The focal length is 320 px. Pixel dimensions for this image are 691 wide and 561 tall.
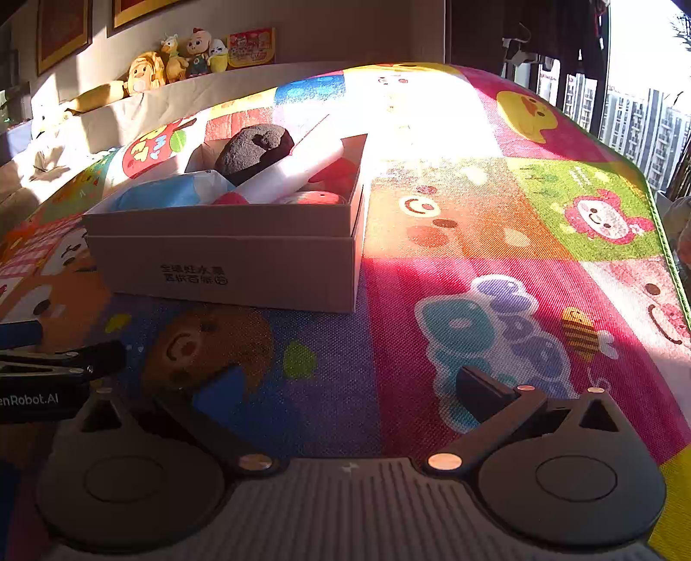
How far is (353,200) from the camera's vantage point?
160 millimetres

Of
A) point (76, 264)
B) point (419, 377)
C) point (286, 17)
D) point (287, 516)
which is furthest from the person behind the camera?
point (286, 17)

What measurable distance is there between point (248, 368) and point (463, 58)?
1.24 metres

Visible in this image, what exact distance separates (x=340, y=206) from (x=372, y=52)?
58.72 inches

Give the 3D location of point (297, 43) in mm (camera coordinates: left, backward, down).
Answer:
(251, -1191, -1180)

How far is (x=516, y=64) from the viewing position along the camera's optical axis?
1246 mm

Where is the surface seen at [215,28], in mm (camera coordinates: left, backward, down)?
(690, -1125, -1337)

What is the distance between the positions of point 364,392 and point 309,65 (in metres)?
1.45

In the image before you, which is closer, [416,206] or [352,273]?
[352,273]

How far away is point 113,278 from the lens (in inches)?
7.62

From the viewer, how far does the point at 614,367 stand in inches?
5.90

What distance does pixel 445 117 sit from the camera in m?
0.38

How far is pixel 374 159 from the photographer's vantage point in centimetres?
36.8

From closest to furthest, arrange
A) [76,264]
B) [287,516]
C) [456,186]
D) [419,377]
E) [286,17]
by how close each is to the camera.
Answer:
[287,516], [419,377], [76,264], [456,186], [286,17]

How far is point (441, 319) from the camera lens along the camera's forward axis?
18.9cm

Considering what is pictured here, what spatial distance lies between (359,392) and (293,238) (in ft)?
0.27

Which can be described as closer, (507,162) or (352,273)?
(352,273)

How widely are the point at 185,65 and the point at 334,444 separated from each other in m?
1.86

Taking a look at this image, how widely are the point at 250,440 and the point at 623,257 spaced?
1.181 feet

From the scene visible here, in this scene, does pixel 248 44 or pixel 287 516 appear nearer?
pixel 287 516

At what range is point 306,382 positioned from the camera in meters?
0.15

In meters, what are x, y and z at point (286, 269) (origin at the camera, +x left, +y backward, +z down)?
(0.035, -0.172, -0.012)

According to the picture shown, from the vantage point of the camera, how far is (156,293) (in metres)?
0.20
